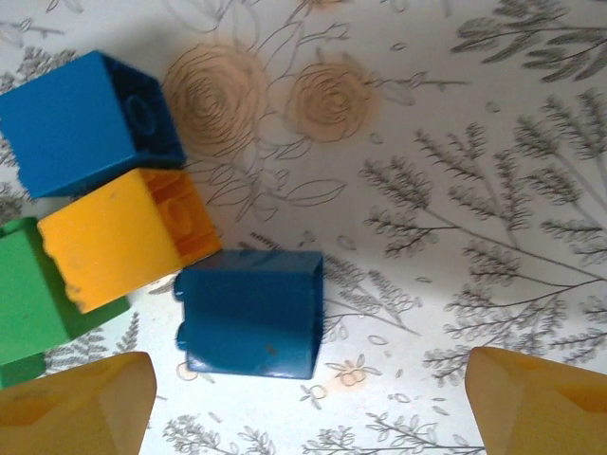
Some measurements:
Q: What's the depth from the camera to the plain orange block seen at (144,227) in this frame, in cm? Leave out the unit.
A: 10.7
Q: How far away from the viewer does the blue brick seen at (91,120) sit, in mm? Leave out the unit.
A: 105
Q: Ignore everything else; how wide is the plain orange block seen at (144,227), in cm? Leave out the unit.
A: 3.1
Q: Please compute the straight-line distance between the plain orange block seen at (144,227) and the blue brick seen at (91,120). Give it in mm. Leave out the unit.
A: 34
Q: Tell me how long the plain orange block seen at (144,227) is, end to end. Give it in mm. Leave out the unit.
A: 49
